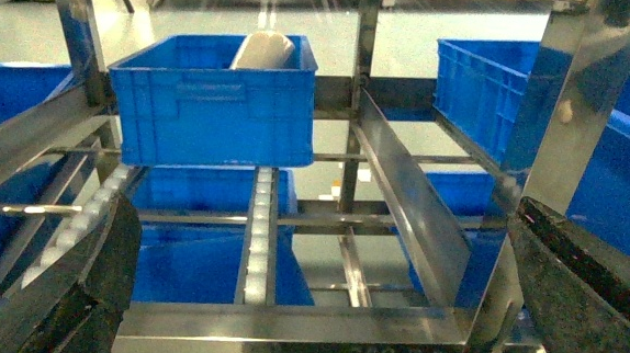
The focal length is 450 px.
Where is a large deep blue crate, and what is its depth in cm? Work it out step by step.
Pixel: (192, 111)
Edge pixels: (117, 99), (313, 101)
Size in the image = √((313 - 117)² + (101 - 99)²) = 196 px
Real size ≈ 30.1 cm
Distance = focal length × real size / size in the image = 450 × 30.1 / 196 = 69.1 cm
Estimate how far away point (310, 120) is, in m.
0.716
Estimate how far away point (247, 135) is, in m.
0.701
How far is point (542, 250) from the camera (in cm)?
8.5
